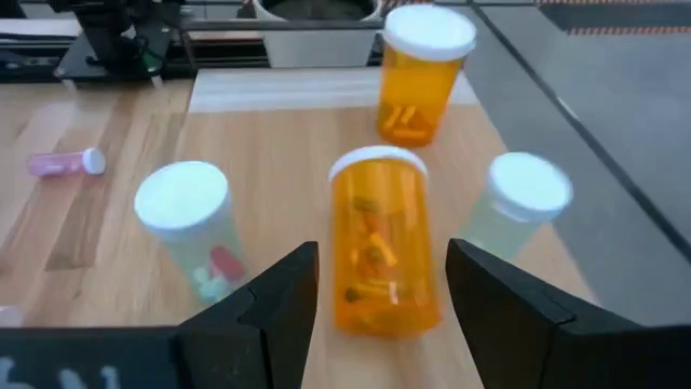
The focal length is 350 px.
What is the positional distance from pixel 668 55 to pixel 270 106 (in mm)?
3264

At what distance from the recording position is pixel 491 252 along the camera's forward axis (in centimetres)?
13.6

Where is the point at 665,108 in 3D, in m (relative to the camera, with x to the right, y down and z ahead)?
(1.822, -0.499, 1.995)

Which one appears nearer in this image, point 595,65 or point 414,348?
point 414,348

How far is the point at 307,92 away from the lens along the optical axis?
0.775 feet

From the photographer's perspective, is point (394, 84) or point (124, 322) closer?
point (394, 84)

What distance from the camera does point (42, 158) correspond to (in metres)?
0.351

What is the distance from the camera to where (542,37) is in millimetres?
2492

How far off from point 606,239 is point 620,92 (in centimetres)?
122.5

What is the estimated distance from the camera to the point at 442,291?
0.514 feet

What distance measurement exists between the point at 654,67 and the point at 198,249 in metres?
3.120

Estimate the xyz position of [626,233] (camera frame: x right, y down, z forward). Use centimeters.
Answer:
(112.0, 15.8, 139.8)

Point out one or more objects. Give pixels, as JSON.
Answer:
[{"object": "orange bottle", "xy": [385, 240]}]

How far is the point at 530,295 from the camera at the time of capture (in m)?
0.069

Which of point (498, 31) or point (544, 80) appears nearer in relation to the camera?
point (544, 80)

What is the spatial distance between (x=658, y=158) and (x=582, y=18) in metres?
1.605

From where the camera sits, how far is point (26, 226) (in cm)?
32.3

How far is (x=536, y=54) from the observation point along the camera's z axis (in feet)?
7.616
